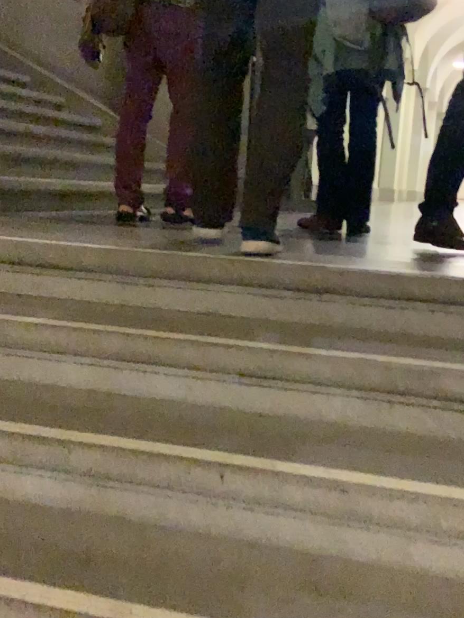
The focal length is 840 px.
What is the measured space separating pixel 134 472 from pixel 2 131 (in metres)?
3.54

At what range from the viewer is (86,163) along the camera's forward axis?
453 centimetres

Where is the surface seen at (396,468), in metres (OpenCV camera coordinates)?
(0.30, 0.30, 1.54)

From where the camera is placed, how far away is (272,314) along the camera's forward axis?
2040mm

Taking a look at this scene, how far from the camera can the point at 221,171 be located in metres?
2.51

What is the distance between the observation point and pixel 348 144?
3611 millimetres

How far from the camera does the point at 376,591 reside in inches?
53.9

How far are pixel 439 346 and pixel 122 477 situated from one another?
2.49 ft

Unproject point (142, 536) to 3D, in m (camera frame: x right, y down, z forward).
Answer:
(-0.17, 0.42, 1.54)

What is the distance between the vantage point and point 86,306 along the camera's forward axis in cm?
214

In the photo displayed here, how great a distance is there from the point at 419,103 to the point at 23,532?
2027 mm

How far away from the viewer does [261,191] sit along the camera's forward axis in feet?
7.48

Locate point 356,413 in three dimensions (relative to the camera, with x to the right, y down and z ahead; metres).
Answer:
(0.26, 0.22, 1.74)

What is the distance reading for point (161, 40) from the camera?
11.6 feet

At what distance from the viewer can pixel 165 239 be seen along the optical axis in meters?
2.43
